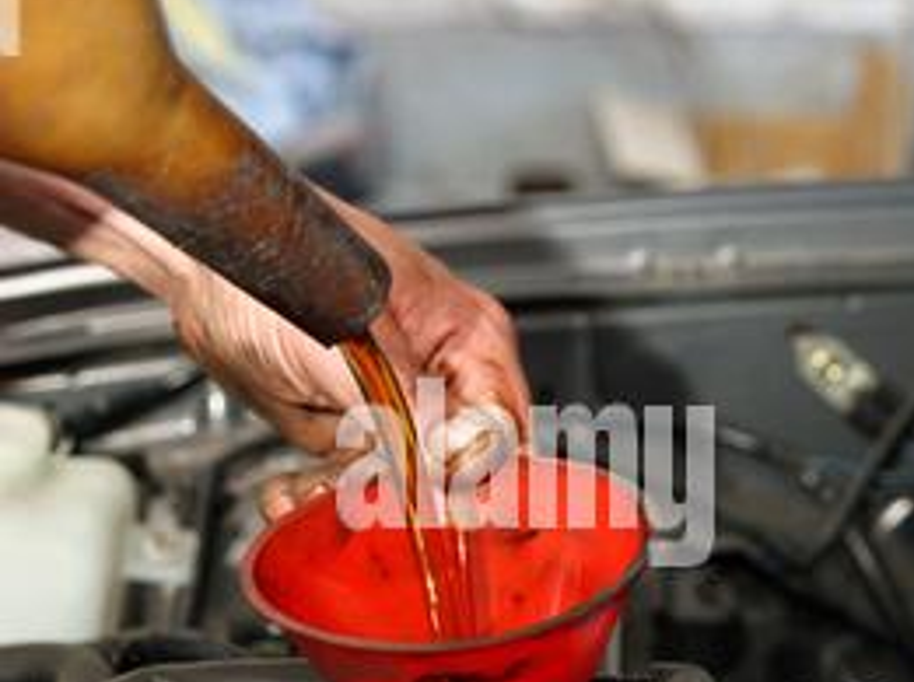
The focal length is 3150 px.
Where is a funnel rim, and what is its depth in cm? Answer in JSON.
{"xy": [446, 645], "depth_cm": 104.3}
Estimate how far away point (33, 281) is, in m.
1.492
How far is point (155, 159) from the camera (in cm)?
103.0
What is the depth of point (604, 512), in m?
1.140
